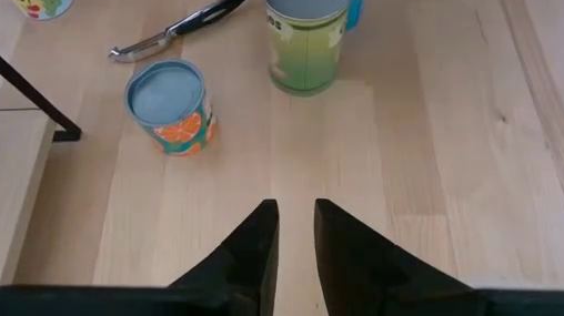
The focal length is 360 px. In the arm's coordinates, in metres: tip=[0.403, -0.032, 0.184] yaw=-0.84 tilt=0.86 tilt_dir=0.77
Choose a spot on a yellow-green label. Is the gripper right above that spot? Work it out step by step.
Yellow-green label: pixel (305, 41)
Spot straight below the gripper: (288, 294)
Offset right in the picture ≈ 0.019 m
Offset up in the picture ≈ 0.168 m
Picture right, in the arm's axes = (cos(yaw), sin(yaw)) = (cos(-0.84), sin(-0.84)) = (0.667, -0.745)
Picture up, in the arm's axes = (-sin(yaw), cos(yaw)) = (0.745, 0.667)
Move = offset right × picture right + offset up × picture up = 0.019 × (0.667, -0.745) + 0.168 × (0.745, 0.667) = (0.138, 0.098) m
Goal = tip + move = (0.403, -0.032) + (0.138, 0.098) = (0.541, 0.066) m
Length of the move = √(0.138² + 0.098²) = 0.169 m
Lined up (within 0.02 m)? 0.169 ≥ 0.02, so no
